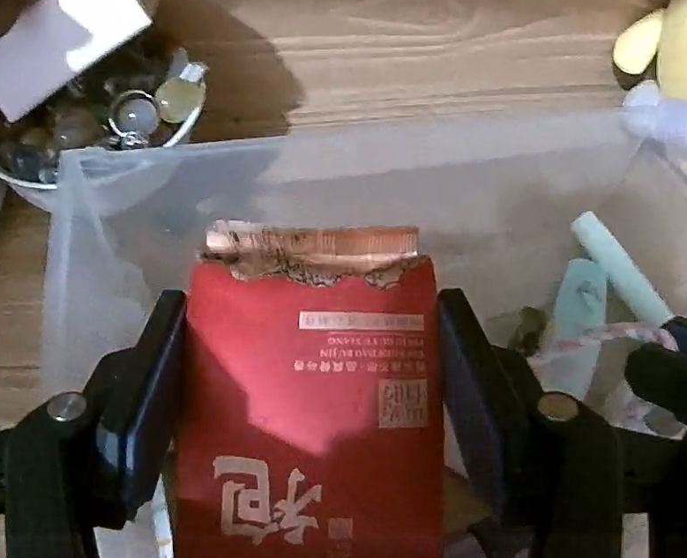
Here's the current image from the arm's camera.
> Work out how far the spot at pixel 70,132 is from the camera's viewpoint. Roughly is fine. Don't use digits.
Seven inches
> Is the spot at pixel 290,329 more remote from the camera than the spot at pixel 90,63? Reply YES or NO.
NO
> How far is the spot at pixel 325,283 from me, looking through this camera? Roughly is fine. Don't use digits.
Four inches
> What's the length of the vector from the spot at pixel 290,329 to the spot at pixel 70,132? Roughly is fine. Don't use digits.
Five inches
